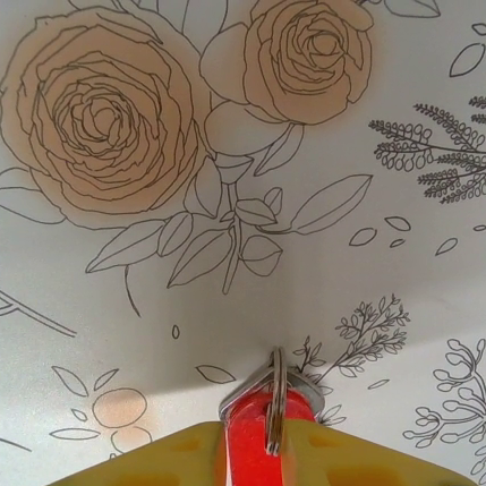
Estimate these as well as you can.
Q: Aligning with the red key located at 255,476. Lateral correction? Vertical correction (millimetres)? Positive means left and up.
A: -1, -25
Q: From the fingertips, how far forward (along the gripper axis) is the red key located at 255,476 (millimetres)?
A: 12
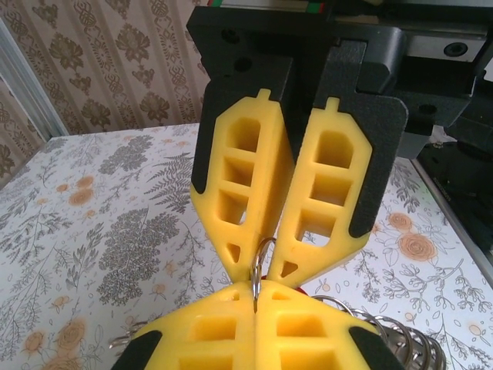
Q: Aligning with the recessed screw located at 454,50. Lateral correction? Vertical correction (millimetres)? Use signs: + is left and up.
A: -63, 69
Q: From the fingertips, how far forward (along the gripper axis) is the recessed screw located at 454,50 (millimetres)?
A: 34
